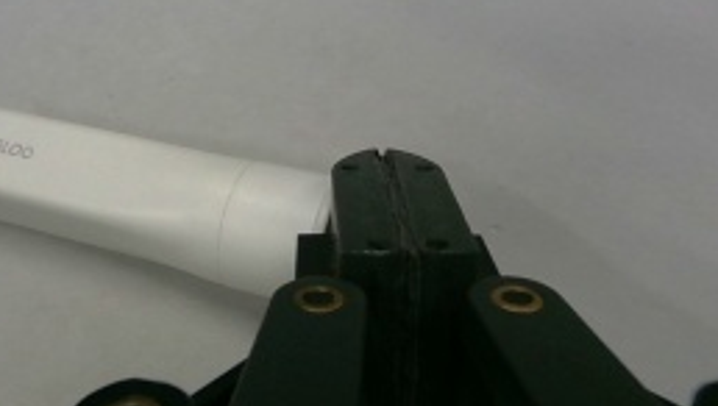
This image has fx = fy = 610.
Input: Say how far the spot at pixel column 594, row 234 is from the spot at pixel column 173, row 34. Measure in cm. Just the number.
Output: 11.3
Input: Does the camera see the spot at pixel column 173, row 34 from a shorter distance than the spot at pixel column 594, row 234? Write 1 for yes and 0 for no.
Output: 0
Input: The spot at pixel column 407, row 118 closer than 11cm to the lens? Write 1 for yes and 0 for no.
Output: 0
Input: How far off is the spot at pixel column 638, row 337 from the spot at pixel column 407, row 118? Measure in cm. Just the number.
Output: 6.3
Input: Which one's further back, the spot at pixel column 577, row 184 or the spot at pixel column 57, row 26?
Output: spot at pixel column 57, row 26
